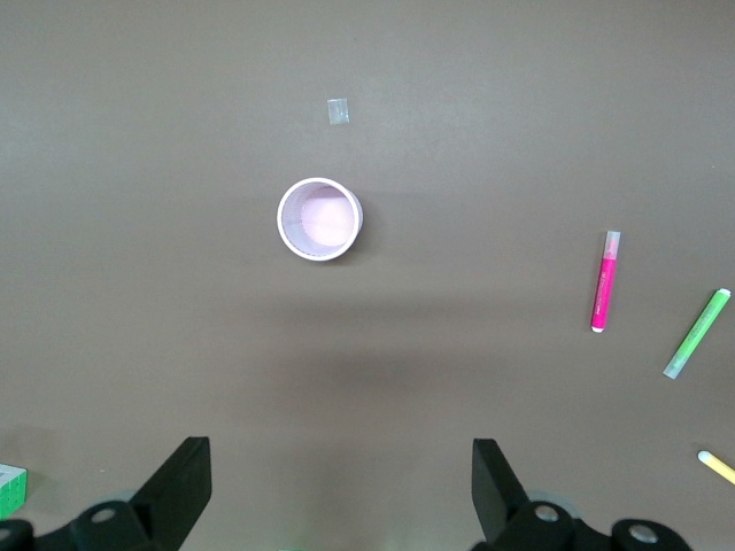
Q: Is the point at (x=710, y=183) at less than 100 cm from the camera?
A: Yes.
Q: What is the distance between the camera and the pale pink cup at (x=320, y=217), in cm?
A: 57.4
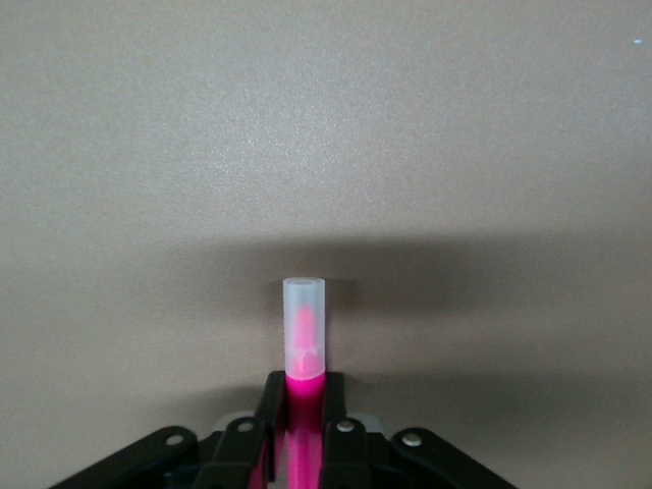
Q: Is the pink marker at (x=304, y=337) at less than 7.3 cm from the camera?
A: No.
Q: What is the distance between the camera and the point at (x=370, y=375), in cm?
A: 15.5
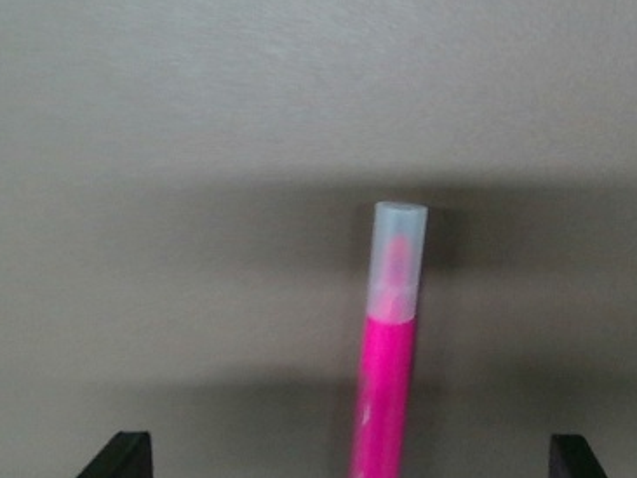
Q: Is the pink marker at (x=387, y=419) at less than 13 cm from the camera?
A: No.
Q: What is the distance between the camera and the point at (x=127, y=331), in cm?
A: 23.0
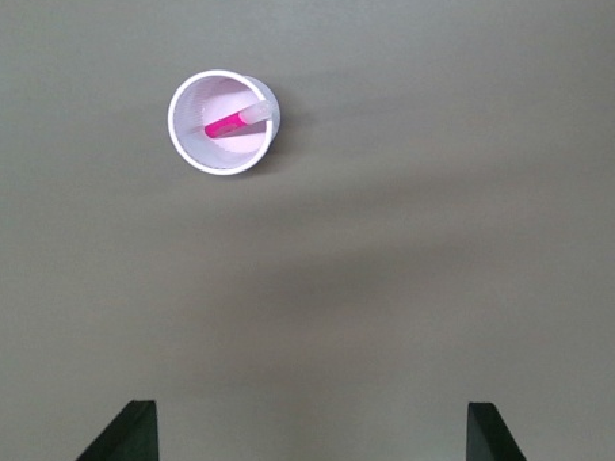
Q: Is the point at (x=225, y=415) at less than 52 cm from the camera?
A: No.
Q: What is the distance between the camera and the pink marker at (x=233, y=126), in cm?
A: 49.2
